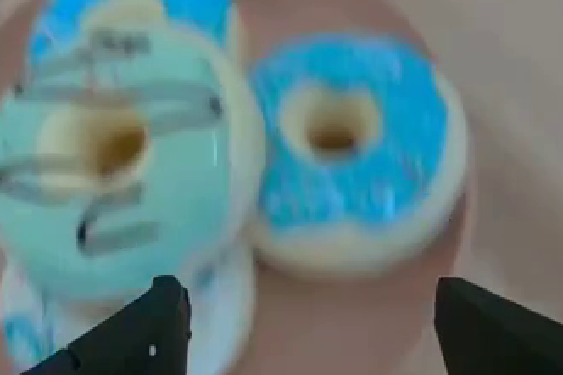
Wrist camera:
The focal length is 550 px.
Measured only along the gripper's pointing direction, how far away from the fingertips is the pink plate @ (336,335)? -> 59 millimetres.
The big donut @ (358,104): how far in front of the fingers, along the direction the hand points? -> 75 millimetres.
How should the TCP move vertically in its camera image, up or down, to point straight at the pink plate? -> Down.
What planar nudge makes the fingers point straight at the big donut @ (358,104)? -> 19 millimetres right / 24 millimetres up.
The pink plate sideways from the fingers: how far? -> 14 millimetres right.
